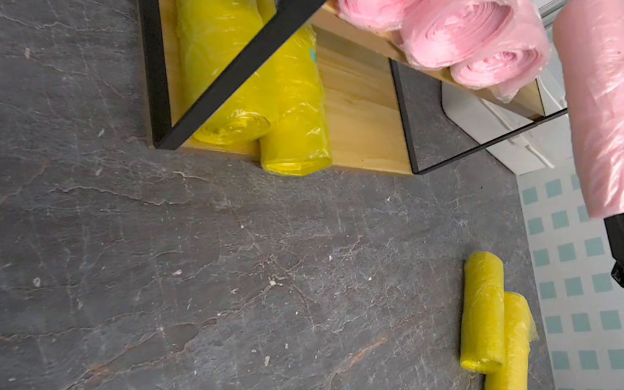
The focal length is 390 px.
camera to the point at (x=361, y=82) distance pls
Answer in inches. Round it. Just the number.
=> 18
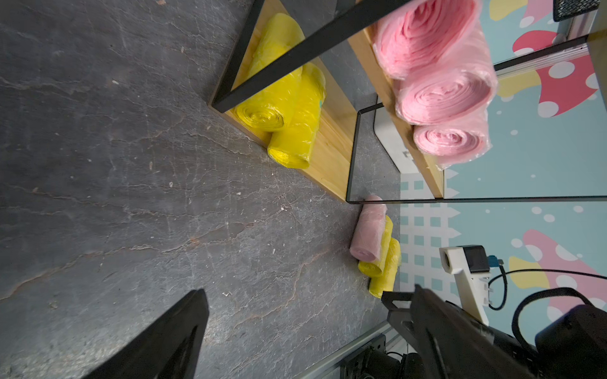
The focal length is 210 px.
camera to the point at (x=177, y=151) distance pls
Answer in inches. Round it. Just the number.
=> 8
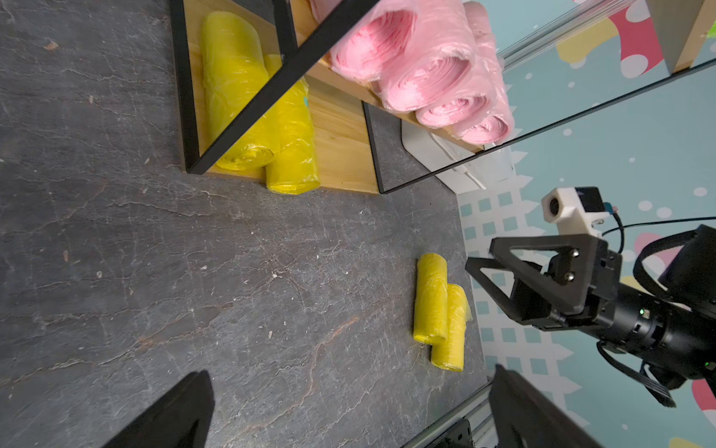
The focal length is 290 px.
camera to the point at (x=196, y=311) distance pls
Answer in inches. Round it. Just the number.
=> 9
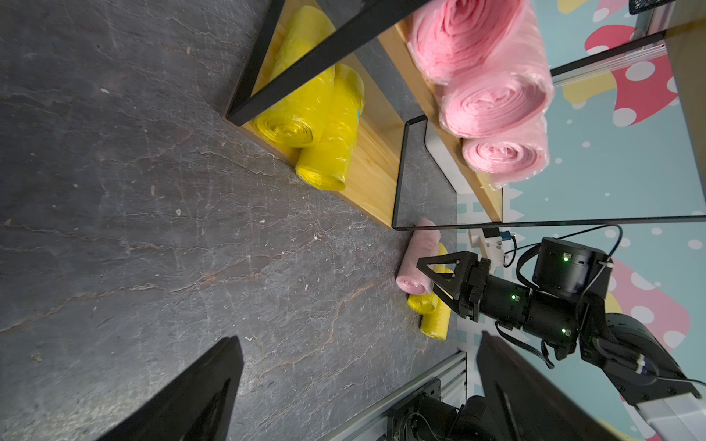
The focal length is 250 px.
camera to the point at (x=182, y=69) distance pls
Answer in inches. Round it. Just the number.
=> 8
